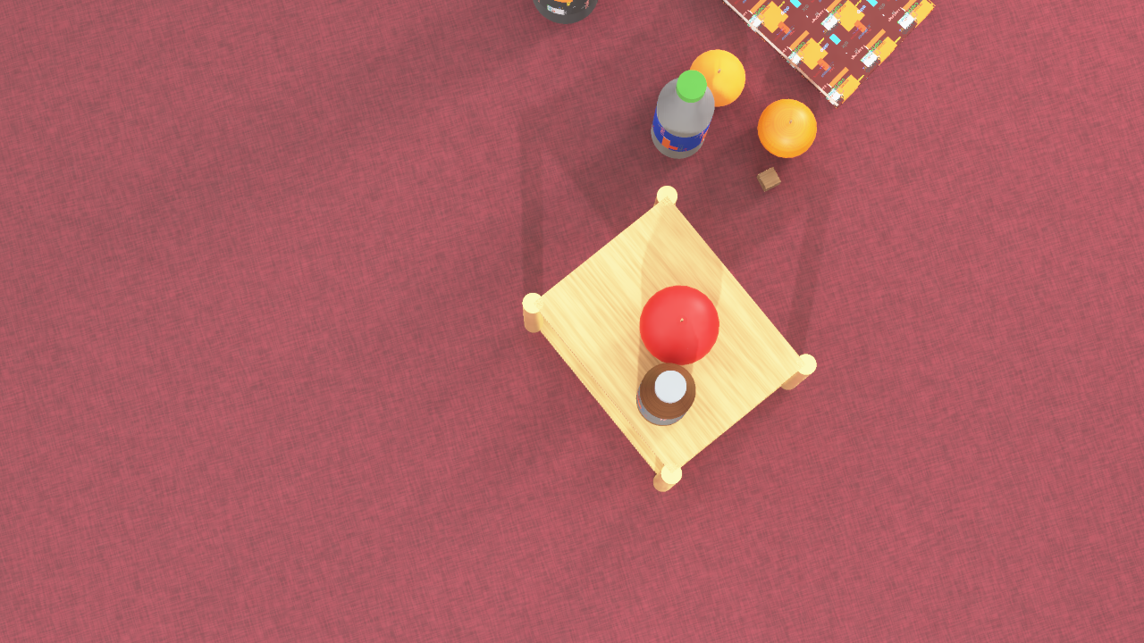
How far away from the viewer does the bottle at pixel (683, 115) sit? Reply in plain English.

The camera is separated from the bottle at pixel (683, 115) by 7.5 feet.

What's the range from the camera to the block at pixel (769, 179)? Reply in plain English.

The camera is separated from the block at pixel (769, 179) by 8.0 feet.

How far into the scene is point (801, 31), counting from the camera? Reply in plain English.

From where the picture was taken, point (801, 31) is about 8.0 feet away.

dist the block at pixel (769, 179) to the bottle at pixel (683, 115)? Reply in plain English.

Measured in 3D, the distance from the block at pixel (769, 179) to the bottle at pixel (683, 115) is 0.6 feet.

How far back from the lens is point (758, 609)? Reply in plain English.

Relative to the camera, point (758, 609) sits at a depth of 7.8 feet.

